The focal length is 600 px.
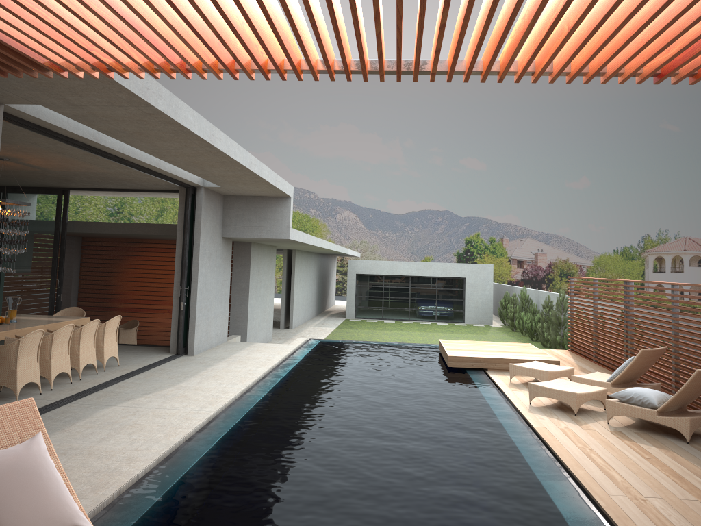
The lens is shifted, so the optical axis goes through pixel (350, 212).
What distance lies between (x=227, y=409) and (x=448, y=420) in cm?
272

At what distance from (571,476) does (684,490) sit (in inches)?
161

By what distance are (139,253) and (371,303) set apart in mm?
14219

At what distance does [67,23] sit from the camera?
325 cm

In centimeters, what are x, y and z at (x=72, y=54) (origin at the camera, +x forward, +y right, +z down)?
(375, -172, -98)

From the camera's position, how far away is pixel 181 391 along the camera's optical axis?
844 centimetres

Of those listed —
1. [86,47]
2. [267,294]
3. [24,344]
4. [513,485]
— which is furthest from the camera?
[267,294]

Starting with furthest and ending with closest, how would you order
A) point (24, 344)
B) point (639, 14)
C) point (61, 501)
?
point (24, 344) → point (639, 14) → point (61, 501)

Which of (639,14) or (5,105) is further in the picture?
(5,105)

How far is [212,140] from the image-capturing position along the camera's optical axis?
24.8ft

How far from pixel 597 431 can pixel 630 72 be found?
16.1ft

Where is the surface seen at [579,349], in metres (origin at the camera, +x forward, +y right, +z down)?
(13.67, 5.18, 3.10)

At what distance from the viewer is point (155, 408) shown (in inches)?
293

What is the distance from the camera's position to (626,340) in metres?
10.9

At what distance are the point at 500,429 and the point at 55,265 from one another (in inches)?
389

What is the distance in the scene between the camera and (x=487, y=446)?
6346 millimetres

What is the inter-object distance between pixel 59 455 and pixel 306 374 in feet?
16.2

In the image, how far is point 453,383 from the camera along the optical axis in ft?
32.1

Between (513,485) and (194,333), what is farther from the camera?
(194,333)

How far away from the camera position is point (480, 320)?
2799 centimetres

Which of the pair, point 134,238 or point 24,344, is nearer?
point 24,344

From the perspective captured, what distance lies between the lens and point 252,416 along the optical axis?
7224 mm

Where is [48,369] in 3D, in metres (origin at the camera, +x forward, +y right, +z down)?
(8.12, -4.05, 2.11)
